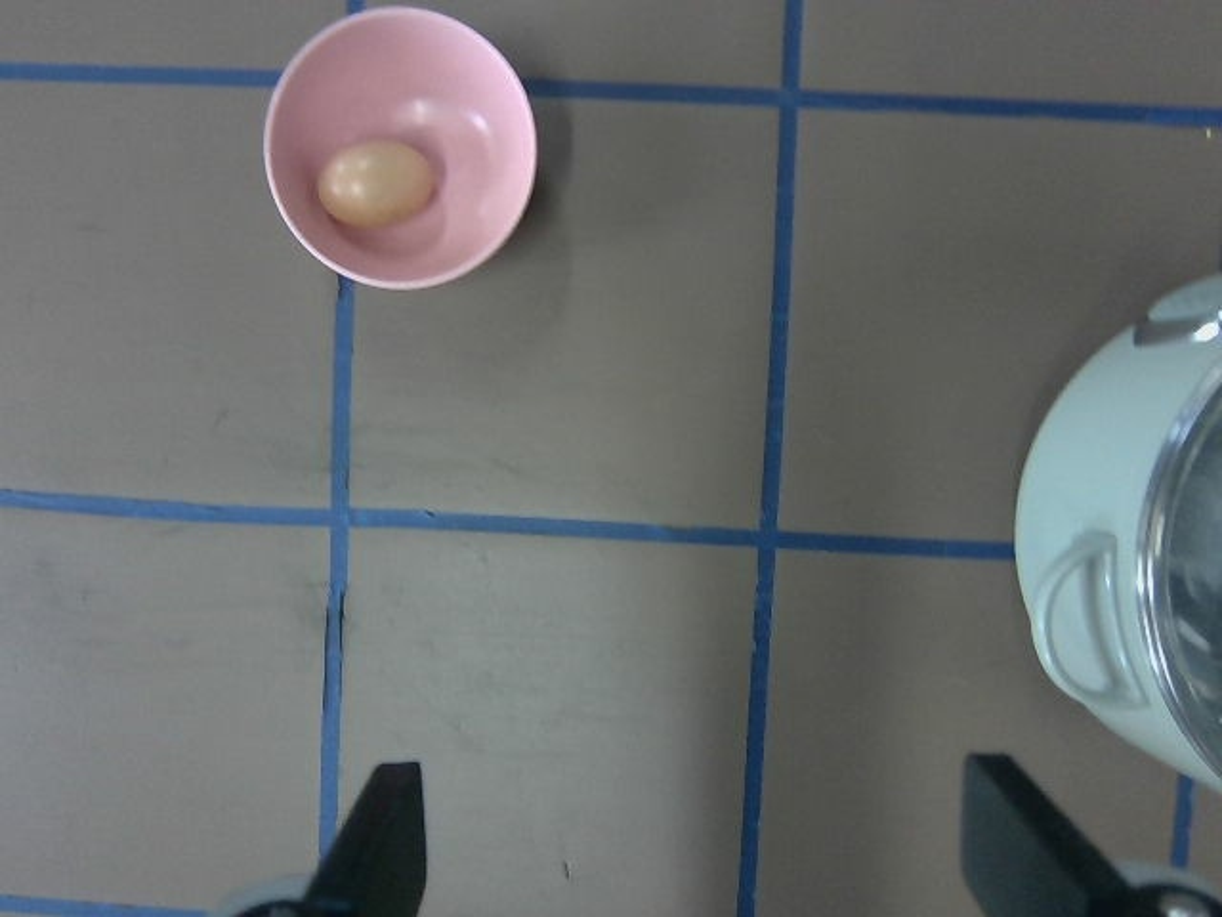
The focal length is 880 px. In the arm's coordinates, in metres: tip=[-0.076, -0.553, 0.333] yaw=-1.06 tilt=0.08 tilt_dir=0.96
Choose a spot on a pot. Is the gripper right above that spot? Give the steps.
Pot: pixel (1117, 526)
Where the gripper would land: (660, 545)
Error right in the picture ≈ 0.188 m
Error up in the picture ≈ 0.023 m
Picture right, in the arm's axes = (cos(yaw), sin(yaw)) = (cos(-1.06), sin(-1.06)) = (0.489, -0.872)
Picture up, in the arm's axes = (-sin(yaw), cos(yaw)) = (0.872, 0.489)
Move = error right * picture right + error up * picture up = 0.188 * (0.489, -0.872) + 0.023 * (0.872, 0.489) = (0.112, -0.153) m
New position = tip + move = (-0.076, -0.553) + (0.112, -0.153) = (0.036, -0.706) m
Length of the move = sqrt(0.112^2 + (-0.153)^2) = 0.190 m
Lined up (within 0.02 m)? 0.190 >= 0.02, so no
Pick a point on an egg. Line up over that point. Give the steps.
Egg: pixel (375, 182)
Where the gripper would land: (660, 545)
Error right in the picture ≈ -0.149 m
Error up in the picture ≈ 0.195 m
Picture right, in the arm's axes = (cos(yaw), sin(yaw)) = (cos(-1.06), sin(-1.06)) = (0.489, -0.872)
Picture up, in the arm's axes = (-sin(yaw), cos(yaw)) = (0.872, 0.489)
Move = error right * picture right + error up * picture up = -0.149 * (0.489, -0.872) + 0.195 * (0.872, 0.489) = (0.097, 0.225) m
New position = tip + move = (-0.076, -0.553) + (0.097, 0.225) = (0.021, -0.328) m
Length of the move = sqrt(0.097^2 + 0.225^2) = 0.245 m
Lined up to begin with (within 0.02 m)? 0.245 >= 0.02, so no
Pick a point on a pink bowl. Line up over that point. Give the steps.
Pink bowl: pixel (409, 75)
Where the gripper would land: (660, 545)
Error right in the picture ≈ -0.131 m
Error up in the picture ≈ 0.251 m
Picture right, in the arm's axes = (cos(yaw), sin(yaw)) = (cos(-1.06), sin(-1.06)) = (0.489, -0.872)
Picture up, in the arm's axes = (-sin(yaw), cos(yaw)) = (0.872, 0.489)
Move = error right * picture right + error up * picture up = -0.131 * (0.489, -0.872) + 0.251 * (0.872, 0.489) = (0.155, 0.237) m
New position = tip + move = (-0.076, -0.553) + (0.155, 0.237) = (0.079, -0.316) m
Length of the move = sqrt(0.155^2 + 0.237^2) = 0.283 m
Lined up to begin with (within 0.02 m)? 0.283 >= 0.02, so no
